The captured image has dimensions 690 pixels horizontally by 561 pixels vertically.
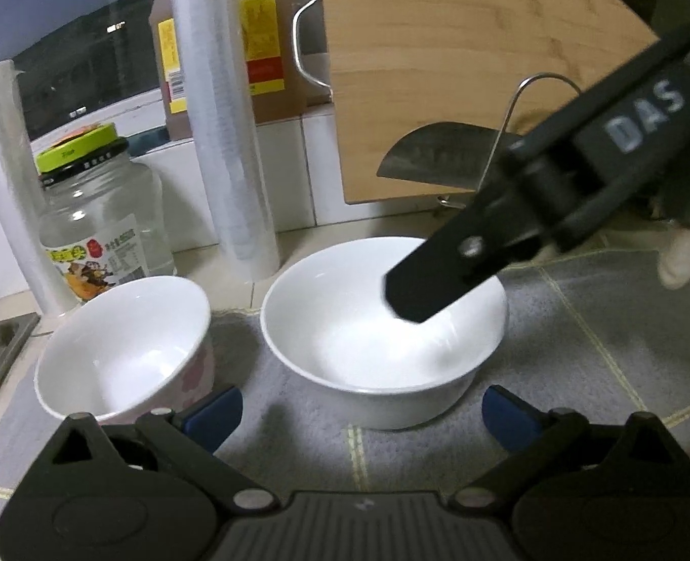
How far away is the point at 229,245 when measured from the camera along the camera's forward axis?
283mm

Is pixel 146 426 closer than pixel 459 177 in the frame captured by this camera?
Yes

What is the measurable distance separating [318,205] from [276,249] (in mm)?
80

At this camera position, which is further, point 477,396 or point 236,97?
point 236,97

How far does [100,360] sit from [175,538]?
196 mm

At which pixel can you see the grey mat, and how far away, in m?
(597, 333), 0.201 m

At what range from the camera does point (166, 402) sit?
5.60 inches

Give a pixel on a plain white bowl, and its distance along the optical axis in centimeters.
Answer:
(369,344), 21.2 centimeters

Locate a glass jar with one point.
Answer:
[100, 217]

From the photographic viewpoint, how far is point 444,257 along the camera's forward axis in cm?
9.7

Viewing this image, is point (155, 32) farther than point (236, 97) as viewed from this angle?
Yes

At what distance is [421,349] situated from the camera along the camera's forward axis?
0.670ft

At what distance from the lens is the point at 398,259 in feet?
0.688

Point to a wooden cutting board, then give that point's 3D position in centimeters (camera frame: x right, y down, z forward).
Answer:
(470,60), at (9.2, -16.8, 23.9)

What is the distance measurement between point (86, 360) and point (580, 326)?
0.310m

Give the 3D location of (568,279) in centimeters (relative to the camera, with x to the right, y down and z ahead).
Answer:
(17.1, -0.2, 25.4)

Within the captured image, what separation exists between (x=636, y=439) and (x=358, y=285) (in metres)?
0.164

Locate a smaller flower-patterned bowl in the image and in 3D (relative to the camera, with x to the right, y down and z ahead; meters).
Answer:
[121, 349], at (-0.141, 0.041, 0.204)

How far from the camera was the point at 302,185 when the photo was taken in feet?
1.135

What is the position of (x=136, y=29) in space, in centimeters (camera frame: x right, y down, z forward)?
(-26.6, -31.7, 34.1)

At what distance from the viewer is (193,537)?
44 mm

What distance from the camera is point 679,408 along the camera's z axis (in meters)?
0.140
